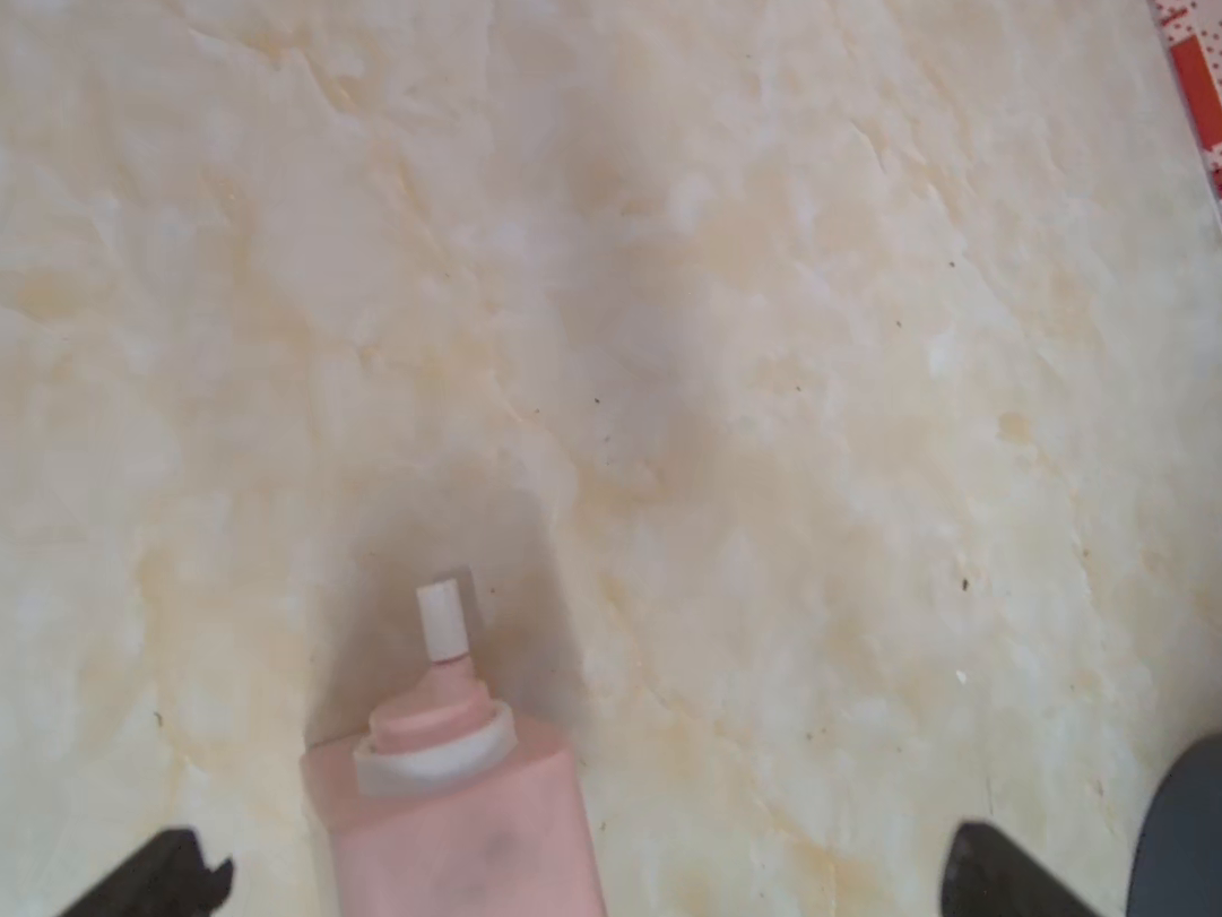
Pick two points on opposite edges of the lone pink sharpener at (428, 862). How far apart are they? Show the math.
Real size ≈ 5.2 cm
Edge pixels: (335, 882), (589, 829)
Size in pixels = √((589 - 335)² + (882 - 829)²) = 259 px
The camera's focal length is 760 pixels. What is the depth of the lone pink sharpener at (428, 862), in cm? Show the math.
Distance = focal length × real size / size in pixels = 760 × 5.2 / 259 = 15.3 cm
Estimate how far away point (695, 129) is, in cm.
29.8
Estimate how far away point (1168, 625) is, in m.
0.386
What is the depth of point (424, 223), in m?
0.247
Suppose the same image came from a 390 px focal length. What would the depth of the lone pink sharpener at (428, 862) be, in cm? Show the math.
Distance = focal length × real size / size in pixels = 390 × 5.2 / 259 = 7.8 cm
